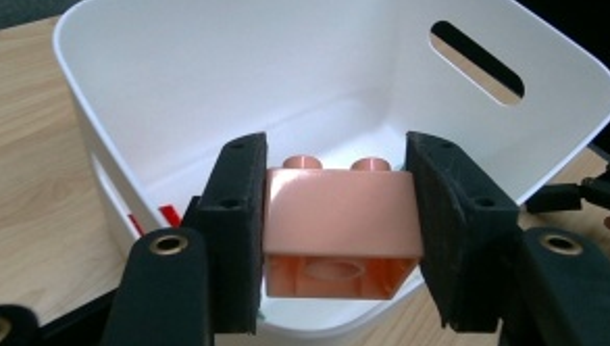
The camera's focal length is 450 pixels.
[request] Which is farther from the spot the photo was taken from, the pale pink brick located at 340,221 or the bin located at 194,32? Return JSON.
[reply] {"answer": "bin"}
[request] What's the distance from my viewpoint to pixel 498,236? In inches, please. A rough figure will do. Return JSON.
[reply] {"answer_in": 3}
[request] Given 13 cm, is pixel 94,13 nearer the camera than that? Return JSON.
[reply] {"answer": false}
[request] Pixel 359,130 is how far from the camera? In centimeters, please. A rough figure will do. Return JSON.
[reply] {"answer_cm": 39}
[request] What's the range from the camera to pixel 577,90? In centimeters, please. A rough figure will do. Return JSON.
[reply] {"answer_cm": 27}
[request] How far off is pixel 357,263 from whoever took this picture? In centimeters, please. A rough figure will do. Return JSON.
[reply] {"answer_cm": 9}
